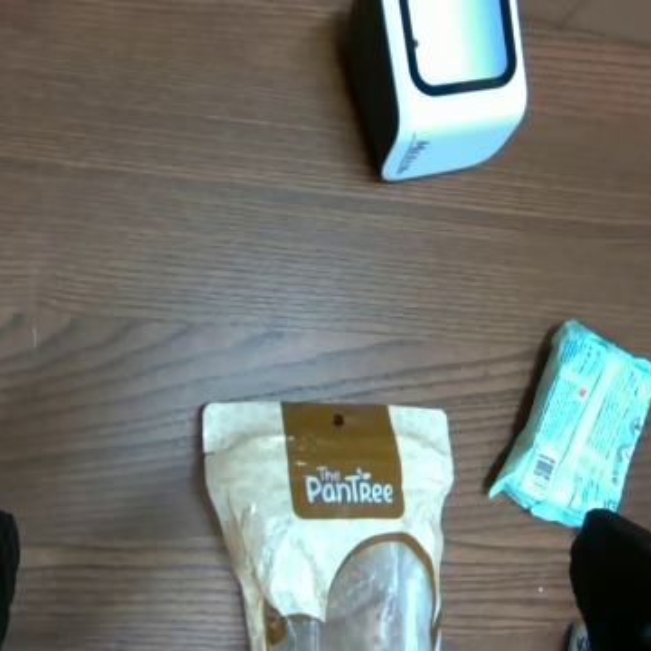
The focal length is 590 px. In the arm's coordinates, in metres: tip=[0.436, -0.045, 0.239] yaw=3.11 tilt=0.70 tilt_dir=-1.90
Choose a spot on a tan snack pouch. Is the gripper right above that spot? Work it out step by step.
Tan snack pouch: pixel (330, 472)
Where the gripper would land: (177, 473)
Gap right in the image ≈ 0.078 m
Gap up in the image ≈ 0.001 m
Image right, in the arm's axes = (cos(yaw), sin(yaw)) = (cos(3.11), sin(3.11)) = (-1.000, 0.032)
Image up, in the arm's axes = (-sin(yaw), cos(yaw)) = (-0.032, -1.000)
Move = gap right × image right + gap up × image up = 0.078 × (-1.000, 0.032) + 0.001 × (-0.032, -1.000) = (-0.078, 0.001) m
New position = tip + move = (0.436, -0.045) + (-0.078, 0.001) = (0.358, -0.044) m
Length of the move = √((-0.078)² + 0.001²) = 0.078 m
Lined up (within 0.02 m)? 0.078 ≥ 0.02, so no
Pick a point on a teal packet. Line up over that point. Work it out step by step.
Teal packet: pixel (566, 467)
Where the gripper would land: (177, 473)
Gap right in the image ≈ 0.234 m
Gap up in the image ≈ 0.005 m
Image right, in the arm's axes = (cos(yaw), sin(yaw)) = (cos(3.11), sin(3.11)) = (-1.000, 0.032)
Image up, in the arm's axes = (-sin(yaw), cos(yaw)) = (-0.032, -1.000)
Move = gap right × image right + gap up × image up = 0.234 × (-1.000, 0.032) + 0.005 × (-0.032, -1.000) = (-0.234, 0.002) m
New position = tip + move = (0.436, -0.045) + (-0.234, 0.002) = (0.202, -0.043) m
Length of the move = √((-0.234)² + 0.002²) = 0.234 m
Lined up before moving (within 0.02 m)? 0.234 ≥ 0.02, so no
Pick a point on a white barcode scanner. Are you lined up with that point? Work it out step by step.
White barcode scanner: pixel (434, 60)
Where the gripper would land: (177, 473)
Gap right in the image ≈ 0.127 m
Gap up in the image ≈ 0.231 m
Image right, in the arm's axes = (cos(yaw), sin(yaw)) = (cos(3.11), sin(3.11)) = (-1.000, 0.032)
Image up, in the arm's axes = (-sin(yaw), cos(yaw)) = (-0.032, -1.000)
Move = gap right × image right + gap up × image up = 0.127 × (-1.000, 0.032) + 0.231 × (-0.032, -1.000) = (-0.134, -0.227) m
New position = tip + move = (0.436, -0.045) + (-0.134, -0.227) = (0.302, -0.272) m
Length of the move = √((-0.134)² + (-0.227)²) = 0.264 m
Lined up (within 0.02 m)? 0.264 ≥ 0.02, so no
